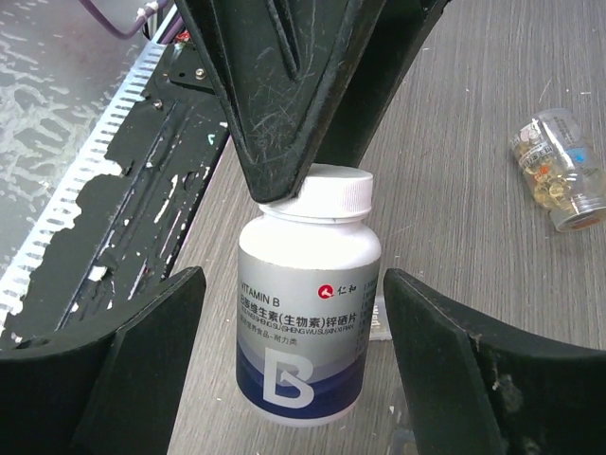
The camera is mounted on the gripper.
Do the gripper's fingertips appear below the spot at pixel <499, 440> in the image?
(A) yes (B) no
(B) no
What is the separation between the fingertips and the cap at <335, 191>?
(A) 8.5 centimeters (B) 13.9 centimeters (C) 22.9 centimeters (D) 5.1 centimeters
(D) 5.1 centimeters
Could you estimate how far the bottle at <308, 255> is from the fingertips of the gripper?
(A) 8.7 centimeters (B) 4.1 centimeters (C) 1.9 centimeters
(B) 4.1 centimeters
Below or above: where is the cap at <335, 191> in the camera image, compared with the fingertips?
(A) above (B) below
(A) above
